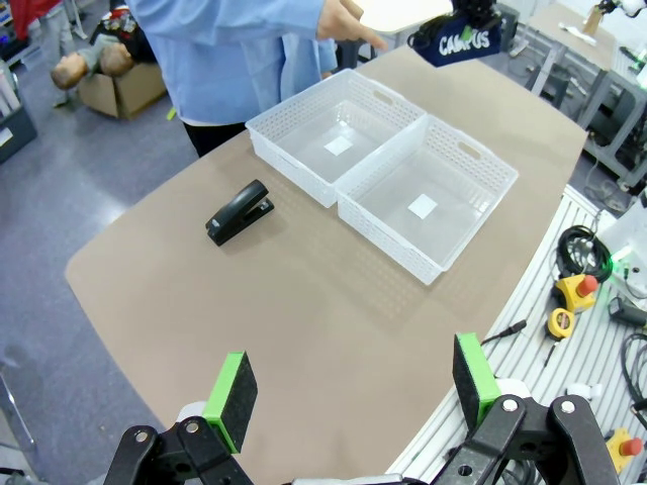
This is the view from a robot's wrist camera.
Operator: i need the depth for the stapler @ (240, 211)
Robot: 562 mm
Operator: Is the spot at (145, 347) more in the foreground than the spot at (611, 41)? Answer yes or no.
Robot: yes
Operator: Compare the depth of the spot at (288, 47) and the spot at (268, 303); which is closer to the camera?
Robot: the spot at (268, 303)
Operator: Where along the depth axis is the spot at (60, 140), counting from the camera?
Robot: 1992 mm
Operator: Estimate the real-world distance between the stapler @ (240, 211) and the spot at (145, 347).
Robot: 255 mm
